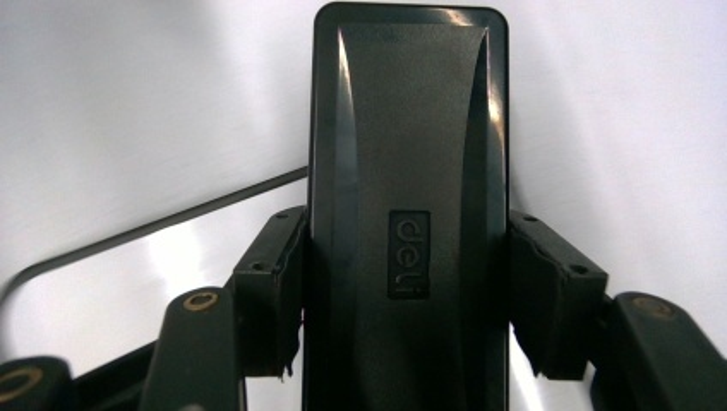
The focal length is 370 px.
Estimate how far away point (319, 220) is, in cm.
7.8
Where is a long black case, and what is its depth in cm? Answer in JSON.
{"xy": [407, 286], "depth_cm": 7.6}
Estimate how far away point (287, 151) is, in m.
0.119
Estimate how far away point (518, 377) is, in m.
0.114
